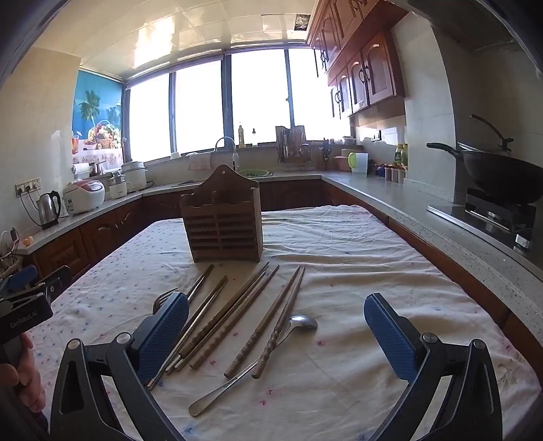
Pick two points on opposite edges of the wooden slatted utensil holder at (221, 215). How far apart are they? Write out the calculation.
True size ≈ 19.2 cm
Opposite edges: (218, 166), (223, 260)
Apparent size = √((223 - 218)² + (260 - 166)²) = 94 px
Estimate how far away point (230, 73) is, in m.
1.736
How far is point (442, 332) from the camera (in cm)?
17.1
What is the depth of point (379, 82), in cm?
81.4
